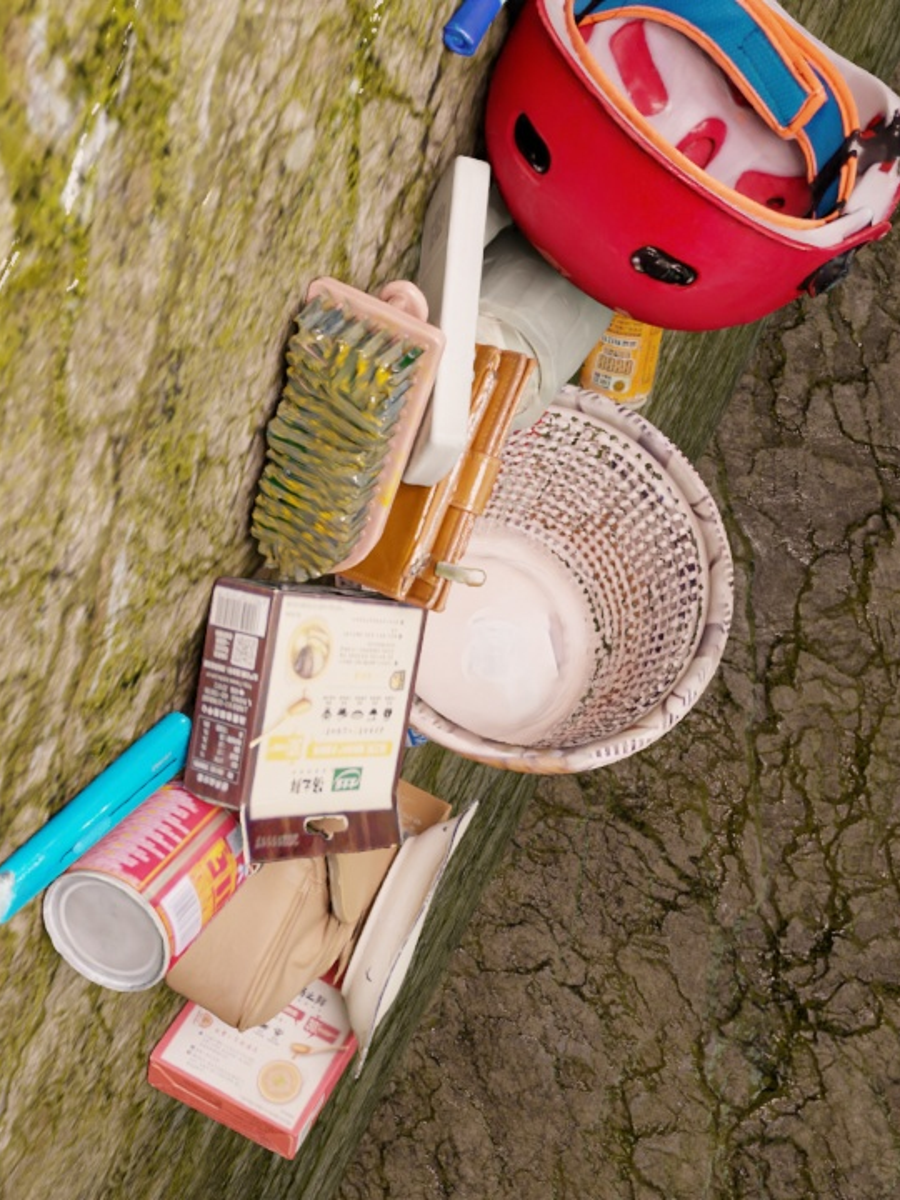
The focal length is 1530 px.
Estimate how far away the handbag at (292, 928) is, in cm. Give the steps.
Edge pixels: (382, 849), (232, 1026)
Real span across the line of sight ≈ 14.4 cm
Span in the image = √((382 − 232)² + (1026 − 849)²) = 232 px
Depth = focal length × real span ÷ span in the image = 1530 × 14.4 ÷ 232 = 95.0 cm
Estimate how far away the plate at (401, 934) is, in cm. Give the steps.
Edge pixels: (469, 803), (354, 1076)
Real span across the line of sight ≈ 19.3 cm
Span in the image = √((469 − 354)² + (1076 − 803)²) = 296 px
Depth = focal length × real span ÷ span in the image = 1530 × 19.3 ÷ 296 = 99.8 cm
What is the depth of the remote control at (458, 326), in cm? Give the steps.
Edge pixels: (460, 156), (431, 486)
Real span across the line of sight ≈ 15.3 cm
Span in the image = √((460 − 431)² + (486 − 156)²) = 331 px
Depth = focal length × real span ÷ span in the image = 1530 × 15.3 ÷ 331 = 70.7 cm
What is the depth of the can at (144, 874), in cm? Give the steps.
Edge pixels: (230, 809), (73, 968)
Real span across the line of sight ≈ 10.6 cm
Span in the image = √((230 − 73)² + (968 − 809)²) = 223 px
Depth = focal length × real span ÷ span in the image = 1530 × 10.6 ÷ 223 = 72.7 cm
